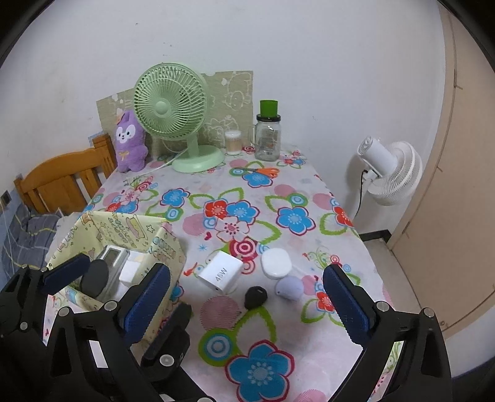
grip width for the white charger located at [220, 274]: 0.049 m.
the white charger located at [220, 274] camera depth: 0.261 m.
